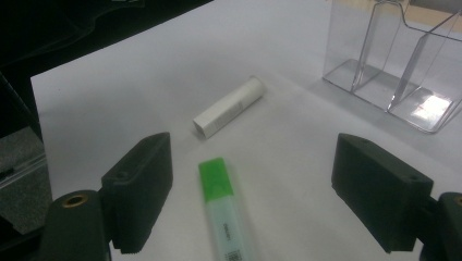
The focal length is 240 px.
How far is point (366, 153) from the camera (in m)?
0.08
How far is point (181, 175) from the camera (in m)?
0.23
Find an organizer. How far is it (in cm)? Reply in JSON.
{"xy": [393, 63], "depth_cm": 20.4}
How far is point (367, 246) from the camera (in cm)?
16.4
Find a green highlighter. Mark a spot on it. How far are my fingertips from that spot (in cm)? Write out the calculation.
Where the fingertips would meet: pixel (249, 144), depth ≈ 11.2 cm
Green highlighter: pixel (218, 193), depth ≈ 19.1 cm
Ahead = object depth - fingertip depth = 19.1 - 11.2 = 7.9 cm
Right of the fingertips ≈ -1.9 cm
Down from the fingertips ≈ 4.4 cm
Total distance = sqrt(ahead^2 + right^2 + down^2) = sqrt(7.9^2 + (-1.9)^2 + 4.4^2) = 9.2 cm
